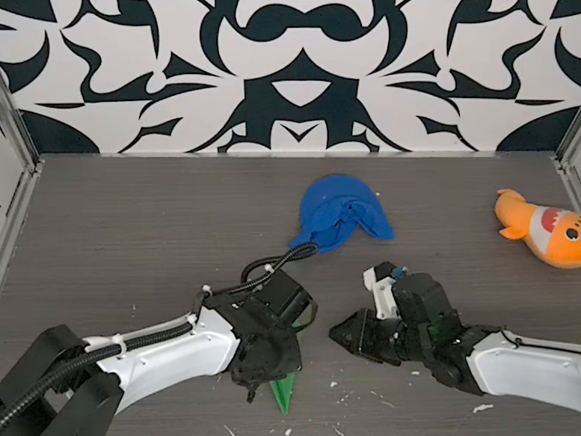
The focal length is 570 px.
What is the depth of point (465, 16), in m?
1.038
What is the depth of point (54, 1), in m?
1.007
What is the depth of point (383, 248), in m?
1.087
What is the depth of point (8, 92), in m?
1.153
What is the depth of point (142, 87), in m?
1.155
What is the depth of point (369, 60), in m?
1.117
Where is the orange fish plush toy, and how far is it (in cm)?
(563, 238), 99.8 cm
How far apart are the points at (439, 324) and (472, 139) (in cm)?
66.9
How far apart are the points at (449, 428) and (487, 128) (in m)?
0.673
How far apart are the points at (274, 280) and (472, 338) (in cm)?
25.4
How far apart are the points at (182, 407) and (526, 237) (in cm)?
68.0
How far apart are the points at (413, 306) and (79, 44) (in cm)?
78.1
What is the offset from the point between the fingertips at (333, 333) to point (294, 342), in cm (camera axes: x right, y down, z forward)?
-6.6, -0.8, -9.7
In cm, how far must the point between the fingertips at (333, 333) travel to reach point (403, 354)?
15.2
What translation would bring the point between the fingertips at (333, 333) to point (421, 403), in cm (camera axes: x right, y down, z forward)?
13.7, 10.5, -1.9
